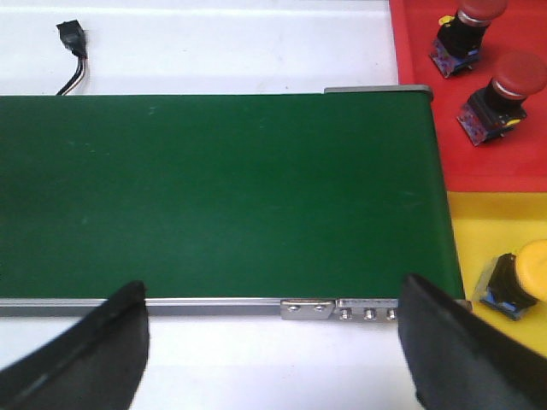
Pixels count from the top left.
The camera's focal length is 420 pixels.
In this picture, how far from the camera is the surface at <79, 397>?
~79 millimetres.

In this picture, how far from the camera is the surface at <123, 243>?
~272 millimetres.

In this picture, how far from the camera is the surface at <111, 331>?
~92 millimetres.

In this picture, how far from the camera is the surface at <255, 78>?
~404 millimetres.

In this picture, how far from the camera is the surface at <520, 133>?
~369 millimetres.

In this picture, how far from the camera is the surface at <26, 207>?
~284 millimetres.

